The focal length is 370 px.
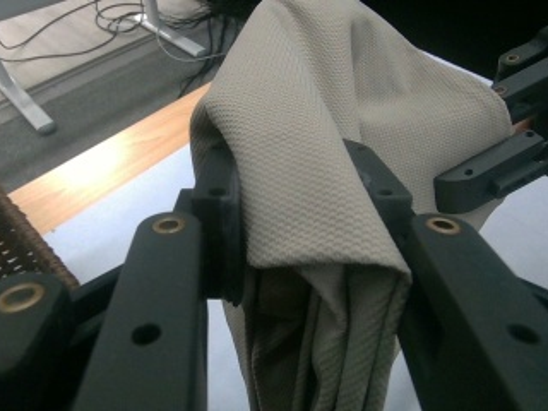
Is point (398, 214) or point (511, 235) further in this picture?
point (511, 235)

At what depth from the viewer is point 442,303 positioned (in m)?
0.061

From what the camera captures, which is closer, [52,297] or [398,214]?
[52,297]

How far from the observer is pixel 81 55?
5.875 ft

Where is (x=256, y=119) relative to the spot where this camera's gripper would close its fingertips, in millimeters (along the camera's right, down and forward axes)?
(-5, -16, -20)

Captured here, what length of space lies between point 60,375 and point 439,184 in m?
0.138

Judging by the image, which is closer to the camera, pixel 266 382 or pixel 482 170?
pixel 266 382

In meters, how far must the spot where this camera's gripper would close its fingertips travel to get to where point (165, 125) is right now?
0.440

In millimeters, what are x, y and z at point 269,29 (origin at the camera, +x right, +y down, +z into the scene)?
(-1, -48, 102)

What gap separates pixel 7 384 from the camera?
0.047 meters

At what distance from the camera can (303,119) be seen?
88 mm

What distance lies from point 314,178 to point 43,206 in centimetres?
42.2

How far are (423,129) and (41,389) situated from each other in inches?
5.90

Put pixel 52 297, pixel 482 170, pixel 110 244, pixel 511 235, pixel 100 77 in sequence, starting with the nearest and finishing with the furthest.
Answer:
pixel 52 297, pixel 482 170, pixel 110 244, pixel 511 235, pixel 100 77

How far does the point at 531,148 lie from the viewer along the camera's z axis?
14.2 cm

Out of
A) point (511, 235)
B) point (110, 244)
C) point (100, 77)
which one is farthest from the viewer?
point (100, 77)

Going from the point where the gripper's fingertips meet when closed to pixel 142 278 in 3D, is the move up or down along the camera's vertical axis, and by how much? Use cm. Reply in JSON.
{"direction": "down", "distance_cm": 1.7}

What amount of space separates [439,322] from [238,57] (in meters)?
0.077

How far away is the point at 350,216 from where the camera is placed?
7.3 centimetres

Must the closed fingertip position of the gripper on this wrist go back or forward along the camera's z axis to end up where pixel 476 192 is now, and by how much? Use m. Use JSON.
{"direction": "forward", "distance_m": 0.040}

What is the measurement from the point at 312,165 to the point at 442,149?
0.302ft

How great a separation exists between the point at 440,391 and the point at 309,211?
0.039 m

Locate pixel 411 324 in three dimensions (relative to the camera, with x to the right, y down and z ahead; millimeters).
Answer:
(27, 23, 73)

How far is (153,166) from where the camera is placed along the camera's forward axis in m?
0.427

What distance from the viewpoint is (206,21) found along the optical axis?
2.100 m

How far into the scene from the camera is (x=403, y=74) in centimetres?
15.9

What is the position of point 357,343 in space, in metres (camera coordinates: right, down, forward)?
(0.018, 0.029, 0.080)
